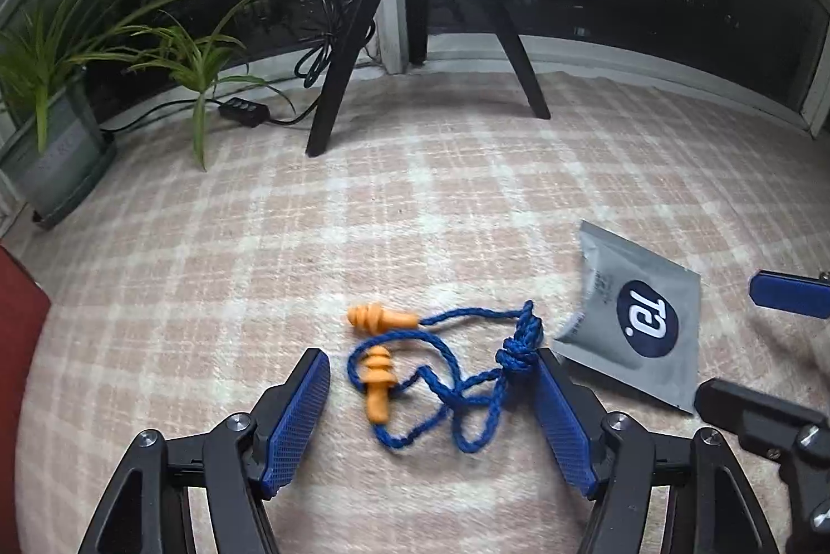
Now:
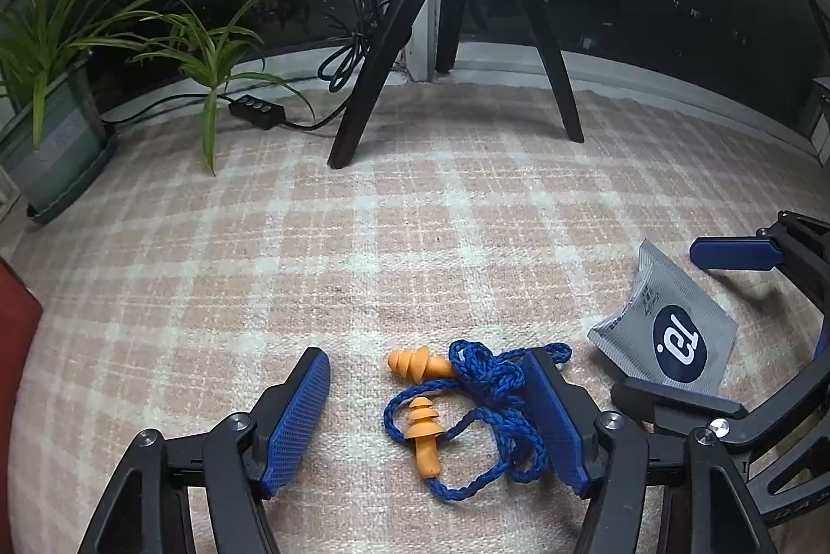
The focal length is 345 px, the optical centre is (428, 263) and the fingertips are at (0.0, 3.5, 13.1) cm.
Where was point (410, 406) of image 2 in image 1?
[367, 355]
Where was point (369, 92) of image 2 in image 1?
[336, 85]
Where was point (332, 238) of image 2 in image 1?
[306, 216]
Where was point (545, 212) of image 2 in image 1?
[505, 182]
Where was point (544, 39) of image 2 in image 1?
[501, 25]
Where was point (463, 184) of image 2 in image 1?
[427, 162]
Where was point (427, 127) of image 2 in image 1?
[397, 115]
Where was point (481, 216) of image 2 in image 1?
[441, 189]
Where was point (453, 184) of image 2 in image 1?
[418, 163]
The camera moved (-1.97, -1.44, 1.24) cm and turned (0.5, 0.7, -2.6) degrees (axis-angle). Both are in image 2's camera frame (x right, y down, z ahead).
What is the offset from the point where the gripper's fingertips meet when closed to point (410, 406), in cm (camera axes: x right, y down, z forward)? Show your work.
Same point in image 1: (367, 355)
Lens distortion: small
With the camera's turn undone = (367, 355) rotated by (-0.5, -0.7, 2.6) degrees = (358, 355)
Shift in x = 358 - 410 = -52 px
Pixels from centre = 358 - 428 = -70 px
Depth = (focal length × move right - pixels from centre × move ahead) / shift = (345 × (-1.97) - (-70) × 1.24) / (-52) = (-679.65 - (-86.8)) / (-52) = -592.85 / (-52) = 11.4 cm
Right of the camera ≈ -0.6 cm
Down from the camera ≈ 5.0 cm
From the fingertips = (right, down, depth) - fingertips = (-0.6, 5.0, 11.4) - (0.0, 3.5, 13.1) = (-0.6, 1.5, -1.7) cm
Between the fingers? maybe
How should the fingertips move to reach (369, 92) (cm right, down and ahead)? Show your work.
Same point in image 1: (336, 85)
Lens distortion: too large to triangulate
Estimated depth ≈ 17.1 cm
Right of the camera ≈ -3.3 cm
Down from the camera ≈ -9.4 cm
From the fingertips = (right, down, depth) - fingertips = (-3.3, -9.4, 17.1) - (0.0, 3.5, 13.1) = (-3.3, -12.9, 4.0) cm
Between the fingers? no
